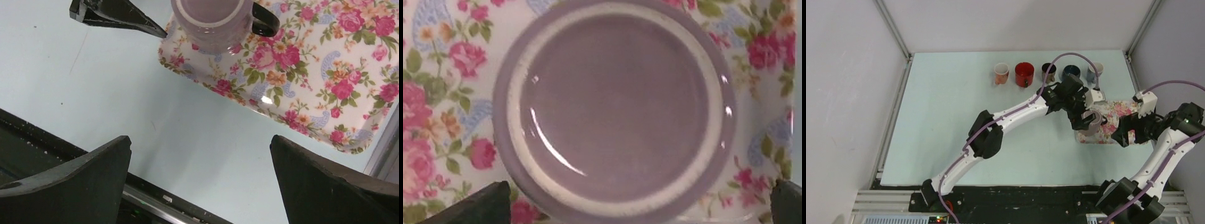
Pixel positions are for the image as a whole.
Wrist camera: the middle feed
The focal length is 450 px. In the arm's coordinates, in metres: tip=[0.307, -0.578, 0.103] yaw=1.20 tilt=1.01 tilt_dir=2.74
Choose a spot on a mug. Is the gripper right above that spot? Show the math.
Mug: at (614, 120)
Going straight down, the gripper lands at: (641, 192)
Error right in the image ≈ -0.009 m
Error up in the image ≈ 0.023 m
Image right, in the arm's axes = (cos(yaw), sin(yaw)) = (cos(1.20), sin(1.20)) = (0.362, 0.932)
Image up, in the arm's axes = (-sin(yaw), cos(yaw)) = (-0.932, 0.362)
Move = error right × image right + error up × image up = -0.009 × (0.362, 0.932) + 0.023 × (-0.932, 0.362) = (-0.025, 0.000) m
Goal = tip + move = (0.307, -0.578) + (-0.025, 0.000) = (0.282, -0.578) m
Length of the move = √((-0.025)² + 0.000²) = 0.025 m
Lined up (within 0.02 m)? 0.025 ≥ 0.02, so no
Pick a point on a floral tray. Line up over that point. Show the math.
Floral tray: at (427, 34)
Going straight down, the gripper lands at: (641, 192)
Error right in the image ≈ -0.109 m
Error up in the image ≈ 0.082 m
Image right, in the arm's axes = (cos(yaw), sin(yaw)) = (cos(1.20), sin(1.20)) = (0.362, 0.932)
Image up, in the arm's axes = (-sin(yaw), cos(yaw)) = (-0.932, 0.362)
Move = error right × image right + error up × image up = -0.109 × (0.362, 0.932) + 0.082 × (-0.932, 0.362) = (-0.116, -0.072) m
Goal = tip + move = (0.307, -0.578) + (-0.116, -0.072) = (0.191, -0.650) m
Length of the move = √((-0.116)² + (-0.072)²) = 0.137 m
Lined up already (within 0.02 m)? 0.137 ≥ 0.02, so no
